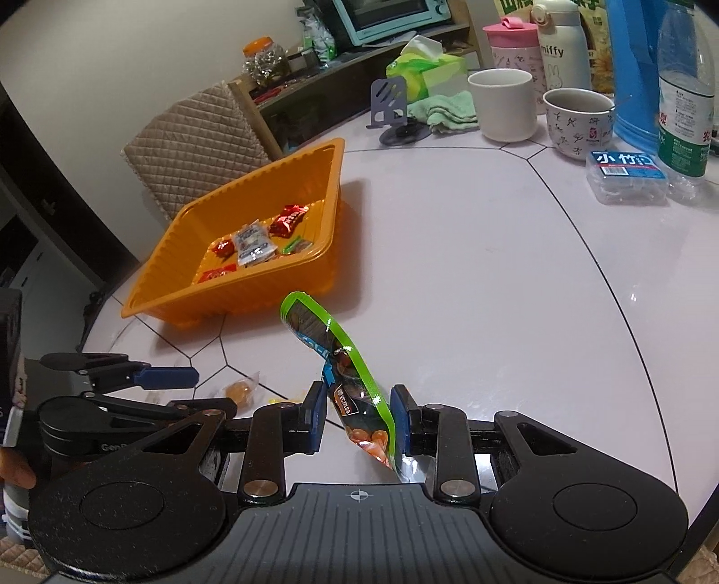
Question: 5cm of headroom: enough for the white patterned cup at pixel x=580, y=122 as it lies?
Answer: nope

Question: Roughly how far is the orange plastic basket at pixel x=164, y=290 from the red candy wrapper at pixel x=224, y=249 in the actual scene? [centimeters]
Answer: 9.6cm

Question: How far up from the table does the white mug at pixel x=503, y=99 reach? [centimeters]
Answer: 8.6cm

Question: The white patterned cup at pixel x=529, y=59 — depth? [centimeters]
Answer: 32.1cm

